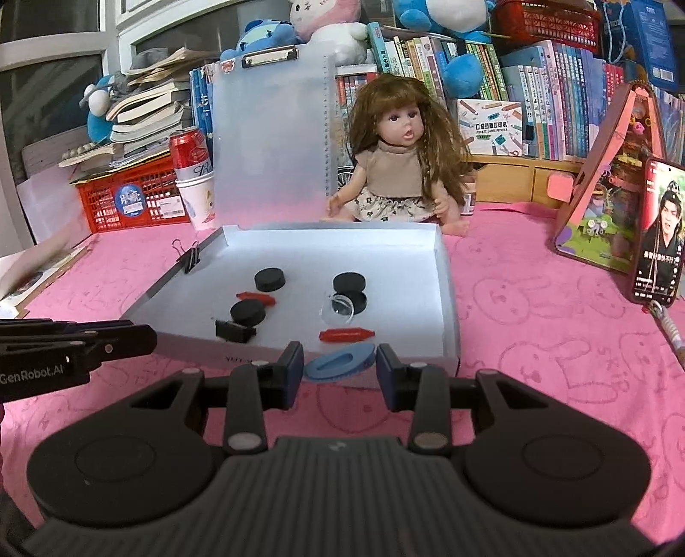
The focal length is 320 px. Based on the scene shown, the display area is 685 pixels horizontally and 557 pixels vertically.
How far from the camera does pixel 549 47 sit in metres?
0.361

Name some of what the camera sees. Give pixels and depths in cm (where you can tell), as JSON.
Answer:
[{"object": "clear lens", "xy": [338, 306]}, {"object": "doll", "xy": [405, 171], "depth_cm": 43.9}, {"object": "phone", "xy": [659, 231]}, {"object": "pink house-shaped stand", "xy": [607, 205], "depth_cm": 28.8}, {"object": "black clip", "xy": [233, 331], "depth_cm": 26.4}, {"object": "flat blue oval ring", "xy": [338, 364]}]

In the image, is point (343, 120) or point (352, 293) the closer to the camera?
point (352, 293)

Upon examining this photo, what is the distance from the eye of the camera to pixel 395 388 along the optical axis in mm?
95

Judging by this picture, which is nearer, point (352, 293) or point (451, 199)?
point (352, 293)

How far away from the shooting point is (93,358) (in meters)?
0.117

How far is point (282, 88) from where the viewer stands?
456mm

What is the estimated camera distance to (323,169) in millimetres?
475

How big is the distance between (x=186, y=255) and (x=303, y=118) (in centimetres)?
27.8

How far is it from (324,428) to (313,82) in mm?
480

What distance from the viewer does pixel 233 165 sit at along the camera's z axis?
0.501m

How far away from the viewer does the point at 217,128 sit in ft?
1.617

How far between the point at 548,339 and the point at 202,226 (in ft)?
1.787

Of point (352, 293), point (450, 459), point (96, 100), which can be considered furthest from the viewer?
point (96, 100)

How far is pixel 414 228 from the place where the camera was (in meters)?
0.383

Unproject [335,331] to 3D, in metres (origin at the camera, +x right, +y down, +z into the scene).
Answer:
(-0.003, 0.048, 0.261)

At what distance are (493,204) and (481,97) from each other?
0.645 ft

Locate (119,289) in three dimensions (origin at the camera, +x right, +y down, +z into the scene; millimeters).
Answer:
(-310, 23, 374)
